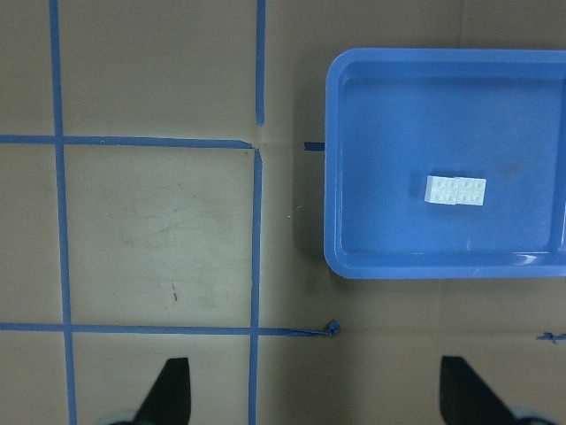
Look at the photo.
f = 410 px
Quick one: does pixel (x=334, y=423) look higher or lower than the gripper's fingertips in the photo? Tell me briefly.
Pixel (x=334, y=423) is lower in the photo.
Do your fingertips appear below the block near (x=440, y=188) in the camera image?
Yes.
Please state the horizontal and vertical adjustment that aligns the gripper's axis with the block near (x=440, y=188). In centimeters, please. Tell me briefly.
You'd move 17.1 centimeters right and 5.1 centimeters up.
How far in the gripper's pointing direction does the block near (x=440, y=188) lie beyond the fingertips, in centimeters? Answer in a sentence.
Only counting the approach direction, the block near (x=440, y=188) is forward of the fingertip plane by 34.1 centimeters.
